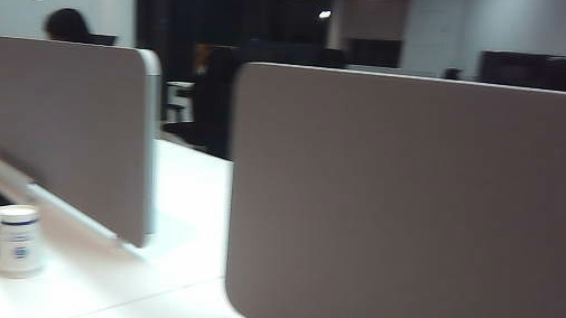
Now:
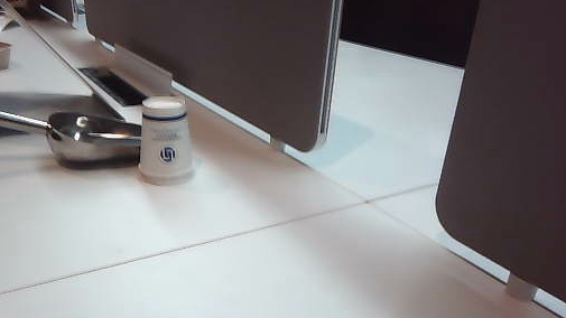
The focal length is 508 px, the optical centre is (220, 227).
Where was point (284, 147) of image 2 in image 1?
[122, 243]
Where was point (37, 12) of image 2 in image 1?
out of view
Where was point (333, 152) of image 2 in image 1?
[161, 248]
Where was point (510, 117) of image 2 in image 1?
[255, 228]
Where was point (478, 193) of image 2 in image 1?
[245, 278]
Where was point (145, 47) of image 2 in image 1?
[8, 154]
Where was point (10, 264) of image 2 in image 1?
out of view
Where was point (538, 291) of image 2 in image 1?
out of view
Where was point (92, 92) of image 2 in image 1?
out of view
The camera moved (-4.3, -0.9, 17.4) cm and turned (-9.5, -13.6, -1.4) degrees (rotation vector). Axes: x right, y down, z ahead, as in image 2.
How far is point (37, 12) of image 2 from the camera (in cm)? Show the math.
Same point in image 1: out of view, so can't triangulate
Depth by eye ≈ 201.2 cm
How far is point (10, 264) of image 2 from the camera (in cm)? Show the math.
Same point in image 1: out of view, so can't triangulate
Depth by eye ≈ 48.4 cm
